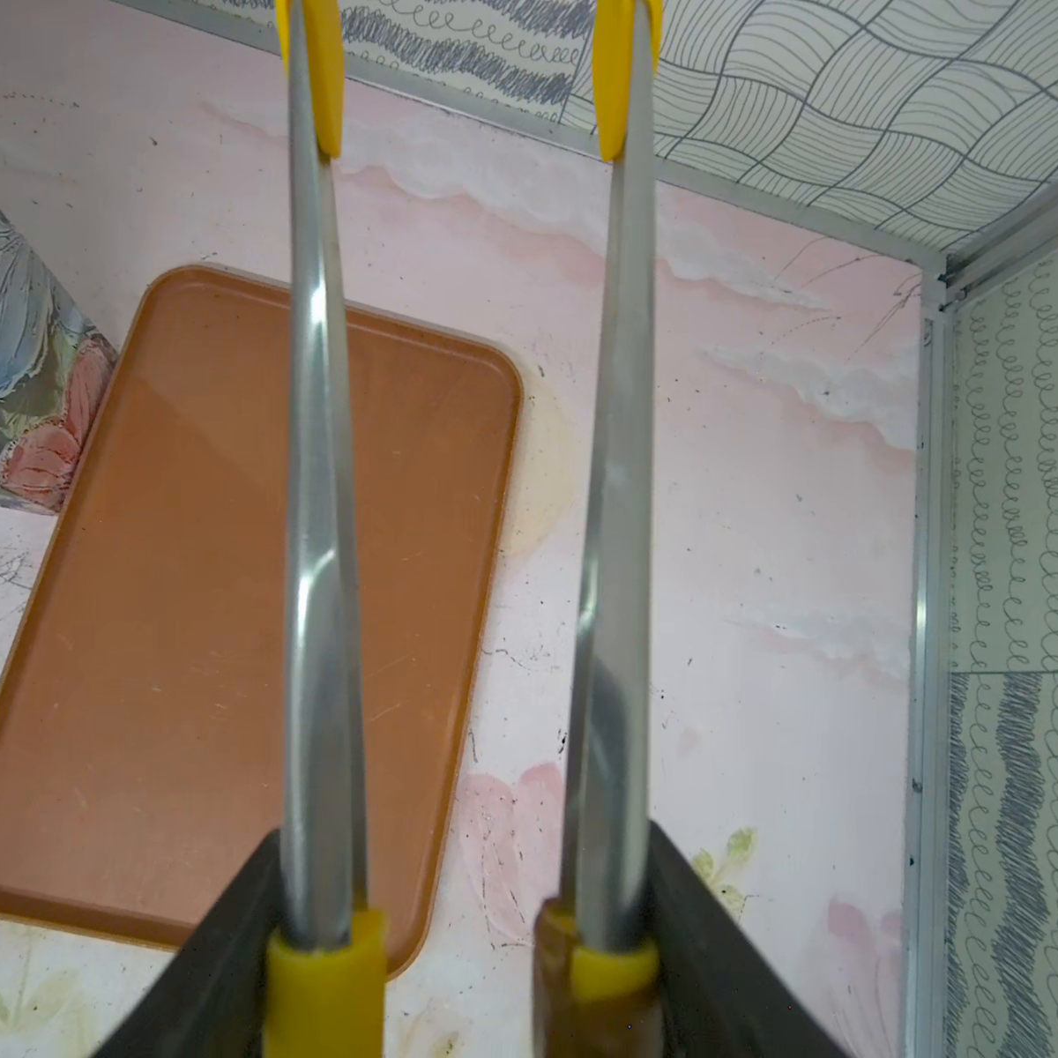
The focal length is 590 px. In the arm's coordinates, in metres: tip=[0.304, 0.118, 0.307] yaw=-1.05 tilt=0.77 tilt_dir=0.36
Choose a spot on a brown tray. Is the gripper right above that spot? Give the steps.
Brown tray: pixel (119, 802)
Spot straight below the gripper: (387, 747)
Gap right in the picture ≈ -0.152 m
Gap up in the picture ≈ -0.028 m
Picture right, in the arm's axes = (cos(yaw), sin(yaw)) = (cos(-1.05), sin(-1.05)) = (0.498, -0.867)
Picture up, in the arm's axes = (-sin(yaw), cos(yaw)) = (0.867, 0.498)
Move = gap right · picture right + gap up · picture up = -0.152 · (0.498, -0.867) + (-0.028) · (0.867, 0.498) = (-0.100, 0.118) m
Goal = tip + move = (0.304, 0.118) + (-0.100, 0.118) = (0.204, 0.236) m
Length of the move = √((-0.100)² + 0.118²) = 0.155 m
Lined up (within 0.02 m)? 0.155 ≥ 0.02, so no
